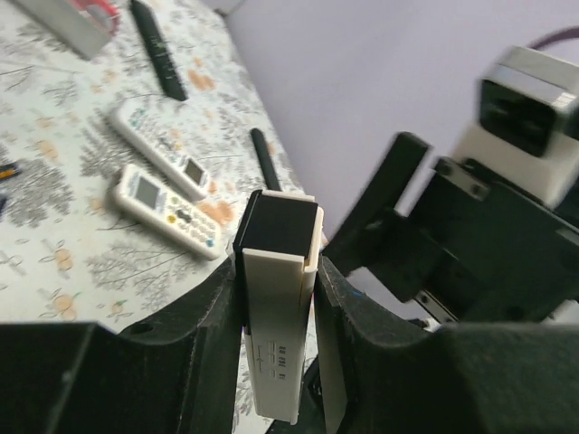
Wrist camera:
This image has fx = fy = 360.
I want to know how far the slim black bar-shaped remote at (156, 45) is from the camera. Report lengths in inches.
19 inches
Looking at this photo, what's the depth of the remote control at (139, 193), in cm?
33 centimeters
